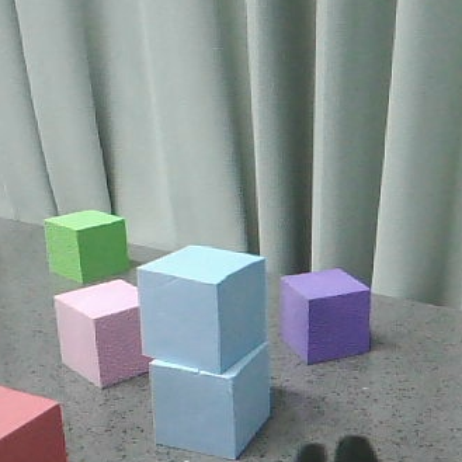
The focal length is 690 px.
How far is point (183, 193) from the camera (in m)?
0.823
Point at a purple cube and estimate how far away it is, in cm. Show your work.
Pixel: (325, 305)
Edge pixels: (325, 271), (325, 360)
Size in the image = 360 - 271 = 89 px
True size ~ 8.0 cm
Depth = focal length * true size / size in the image = 690 * 8.0 / 89 = 62.0 cm
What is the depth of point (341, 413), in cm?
51.1
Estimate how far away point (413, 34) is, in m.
0.635
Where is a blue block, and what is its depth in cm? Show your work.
Pixel: (202, 295)
Edge pixels: (141, 309), (264, 309)
Size in the image = 264 - 141 = 123 px
True size ~ 8.0 cm
Depth = focal length * true size / size in the image = 690 * 8.0 / 123 = 44.9 cm
